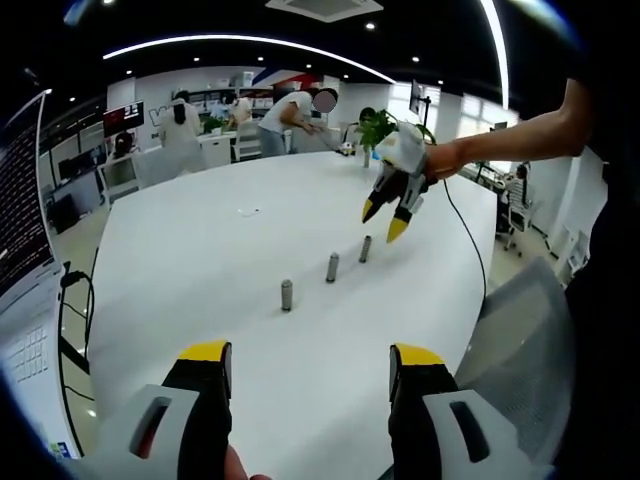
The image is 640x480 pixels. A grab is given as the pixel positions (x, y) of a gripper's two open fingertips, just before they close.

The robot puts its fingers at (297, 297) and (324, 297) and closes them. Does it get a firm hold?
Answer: No

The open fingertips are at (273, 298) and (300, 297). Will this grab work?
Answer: Yes

